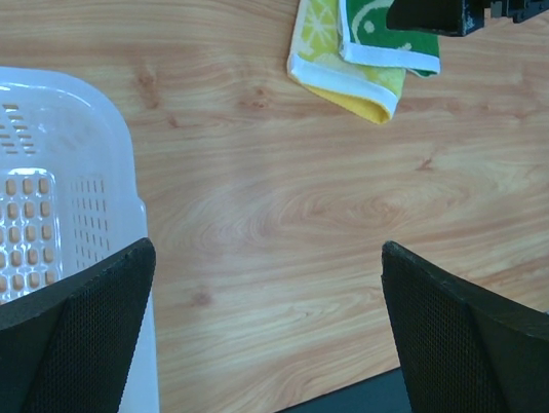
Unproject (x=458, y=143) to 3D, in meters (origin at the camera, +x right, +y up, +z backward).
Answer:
(0.200, 0.069, -0.435)

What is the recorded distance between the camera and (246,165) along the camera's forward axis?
334mm

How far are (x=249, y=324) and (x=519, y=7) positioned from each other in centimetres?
29.2

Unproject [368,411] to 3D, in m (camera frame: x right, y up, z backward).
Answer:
(0.093, -0.201, -0.397)

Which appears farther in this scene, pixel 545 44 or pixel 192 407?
pixel 545 44

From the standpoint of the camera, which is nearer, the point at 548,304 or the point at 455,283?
the point at 455,283

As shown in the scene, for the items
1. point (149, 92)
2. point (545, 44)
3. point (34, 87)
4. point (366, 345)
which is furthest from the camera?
point (545, 44)

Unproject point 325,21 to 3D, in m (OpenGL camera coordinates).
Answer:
(0.045, 0.164, -0.349)

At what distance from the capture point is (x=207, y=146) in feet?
1.047

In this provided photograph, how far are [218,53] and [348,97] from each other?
122mm

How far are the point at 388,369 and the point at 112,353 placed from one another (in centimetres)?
36.1

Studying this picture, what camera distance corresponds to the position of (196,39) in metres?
0.311

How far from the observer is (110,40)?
11.20 inches

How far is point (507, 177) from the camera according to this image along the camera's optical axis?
1.547ft

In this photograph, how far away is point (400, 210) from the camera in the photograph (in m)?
0.406

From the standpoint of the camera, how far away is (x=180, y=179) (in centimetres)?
31.2

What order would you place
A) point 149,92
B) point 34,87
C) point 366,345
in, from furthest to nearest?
point 366,345 > point 149,92 > point 34,87

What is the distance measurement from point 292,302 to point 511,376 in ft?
0.970

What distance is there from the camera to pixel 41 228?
0.270 metres

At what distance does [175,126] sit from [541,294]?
1.613 ft

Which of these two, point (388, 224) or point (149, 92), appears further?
point (388, 224)

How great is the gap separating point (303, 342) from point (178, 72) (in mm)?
255

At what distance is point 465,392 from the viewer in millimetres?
87
